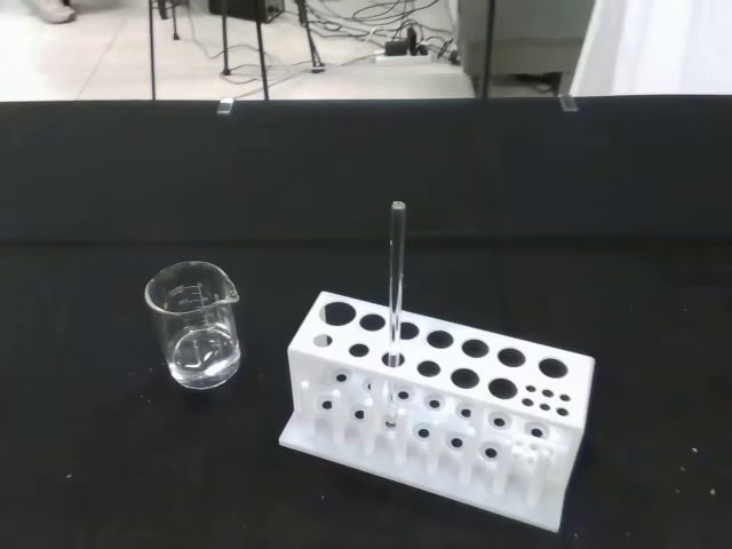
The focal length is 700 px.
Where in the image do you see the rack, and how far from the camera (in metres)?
[440, 410], 0.561 metres

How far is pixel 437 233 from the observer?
79.6cm

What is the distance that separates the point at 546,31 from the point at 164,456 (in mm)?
2253

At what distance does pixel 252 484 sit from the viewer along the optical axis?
55.9 centimetres

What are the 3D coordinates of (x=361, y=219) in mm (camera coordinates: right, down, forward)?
(-9, -67, 817)

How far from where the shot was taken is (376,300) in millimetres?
716

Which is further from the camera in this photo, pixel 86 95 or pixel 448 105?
pixel 86 95

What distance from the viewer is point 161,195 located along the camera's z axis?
856 millimetres

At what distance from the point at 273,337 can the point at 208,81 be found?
2.27 m

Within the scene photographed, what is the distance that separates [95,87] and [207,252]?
7.106 feet

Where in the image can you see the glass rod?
(396, 285)

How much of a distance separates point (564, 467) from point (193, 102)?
0.76 meters

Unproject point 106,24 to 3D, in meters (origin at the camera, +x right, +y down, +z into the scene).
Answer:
(-1.144, -1.098, 3.078)

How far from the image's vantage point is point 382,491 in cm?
55.3

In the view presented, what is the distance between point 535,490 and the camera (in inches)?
20.90

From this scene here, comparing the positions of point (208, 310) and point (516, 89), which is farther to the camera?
point (516, 89)

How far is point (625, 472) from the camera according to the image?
1.853ft

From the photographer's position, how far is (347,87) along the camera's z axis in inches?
106.21

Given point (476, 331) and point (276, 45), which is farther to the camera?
point (276, 45)
